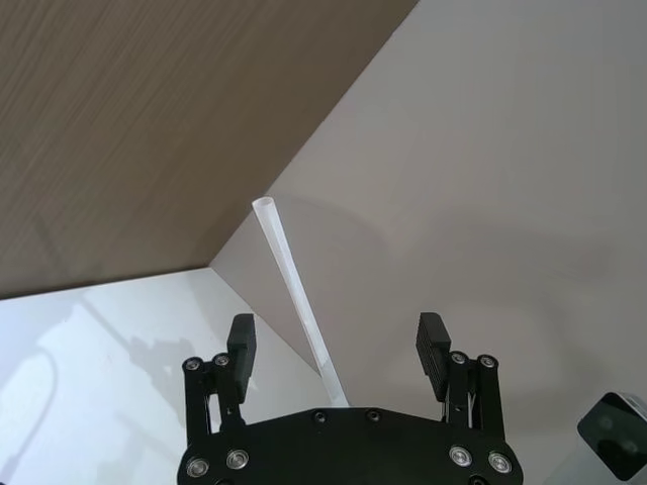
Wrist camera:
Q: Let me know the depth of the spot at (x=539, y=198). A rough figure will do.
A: 55 centimetres.
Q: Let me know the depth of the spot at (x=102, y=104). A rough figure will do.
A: 32 centimetres.
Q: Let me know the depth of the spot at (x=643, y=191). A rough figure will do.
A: 51 centimetres.
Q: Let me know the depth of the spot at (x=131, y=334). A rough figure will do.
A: 49 centimetres.
